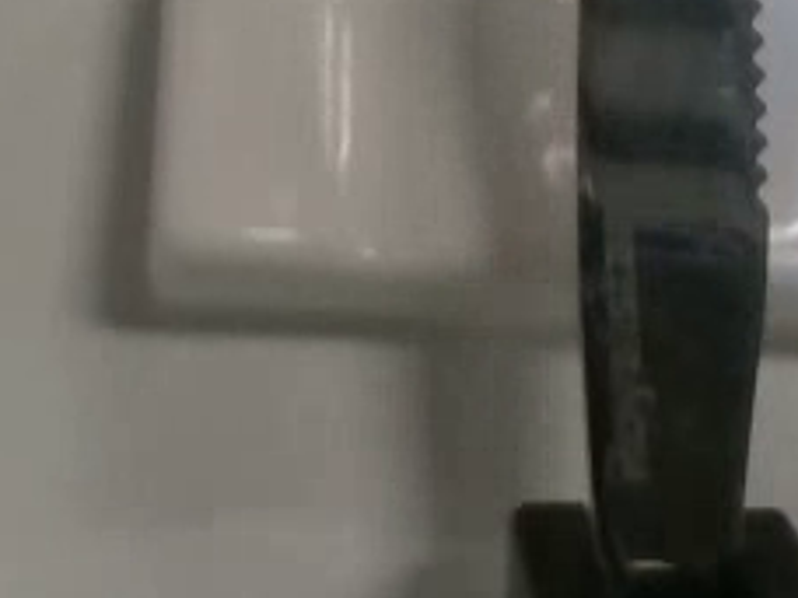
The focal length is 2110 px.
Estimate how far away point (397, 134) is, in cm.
20.6
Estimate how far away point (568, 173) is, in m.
0.206
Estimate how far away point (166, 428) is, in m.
0.215
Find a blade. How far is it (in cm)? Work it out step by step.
Position in the image: (670, 19)
Edges: (583, 6), (755, 3)
Size in the image = √((755 - 583)² + (6 - 3)²) = 172 px
Physical size ≈ 1.3 cm
Distance from the camera = focal length · physical size / size in the image = 2110 · 1.3 / 172 = 15.9 cm
